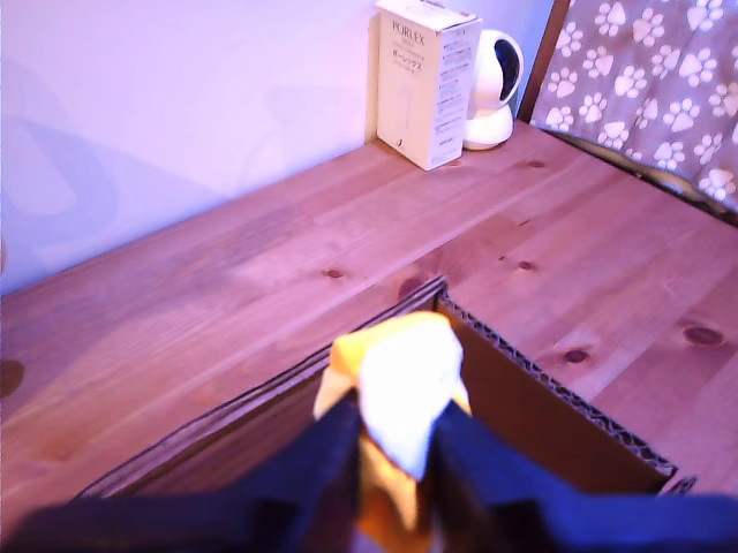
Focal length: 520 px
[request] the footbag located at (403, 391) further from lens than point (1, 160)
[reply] no
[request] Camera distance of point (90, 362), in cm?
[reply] I'd say 38.9 cm.
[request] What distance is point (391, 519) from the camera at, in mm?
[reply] Looks like 101 mm.
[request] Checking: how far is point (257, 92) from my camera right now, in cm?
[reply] 47.9 cm or so.
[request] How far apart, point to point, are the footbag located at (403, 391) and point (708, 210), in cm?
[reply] Straight line: 56.5 cm.
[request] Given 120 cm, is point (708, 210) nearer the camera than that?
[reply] yes
